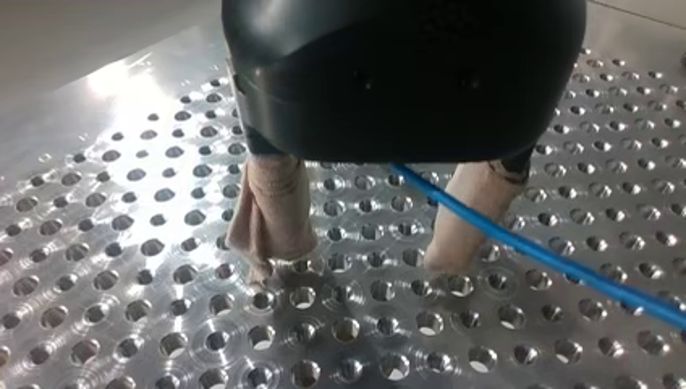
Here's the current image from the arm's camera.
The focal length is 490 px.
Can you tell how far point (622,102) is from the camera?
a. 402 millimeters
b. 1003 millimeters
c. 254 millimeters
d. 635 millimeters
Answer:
c
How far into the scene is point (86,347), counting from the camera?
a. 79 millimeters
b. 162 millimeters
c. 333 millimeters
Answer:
b
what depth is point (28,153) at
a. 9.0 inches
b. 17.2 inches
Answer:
a
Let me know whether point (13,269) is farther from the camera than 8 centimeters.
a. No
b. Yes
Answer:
b
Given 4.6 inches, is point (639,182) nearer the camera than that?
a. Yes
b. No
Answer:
b
